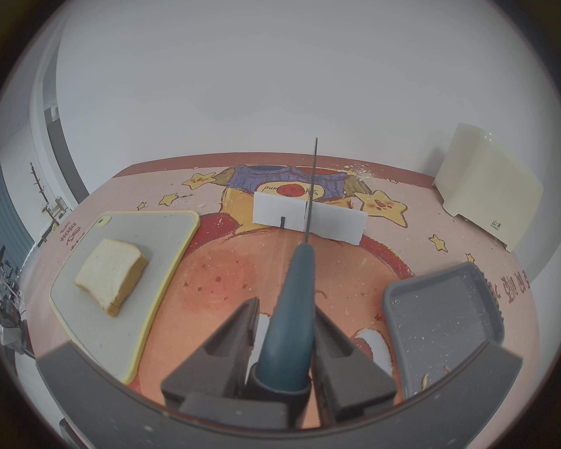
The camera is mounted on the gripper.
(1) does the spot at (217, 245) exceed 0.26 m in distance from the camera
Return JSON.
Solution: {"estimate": false}
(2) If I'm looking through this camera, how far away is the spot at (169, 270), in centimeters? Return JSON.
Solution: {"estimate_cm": 11.8}
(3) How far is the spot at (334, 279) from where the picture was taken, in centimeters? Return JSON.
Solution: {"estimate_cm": 11.8}
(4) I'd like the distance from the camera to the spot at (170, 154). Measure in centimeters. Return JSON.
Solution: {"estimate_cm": 39.3}
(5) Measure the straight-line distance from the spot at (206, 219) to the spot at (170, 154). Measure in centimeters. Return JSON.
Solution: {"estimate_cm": 40.2}
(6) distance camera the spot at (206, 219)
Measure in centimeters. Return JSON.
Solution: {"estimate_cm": 17.6}
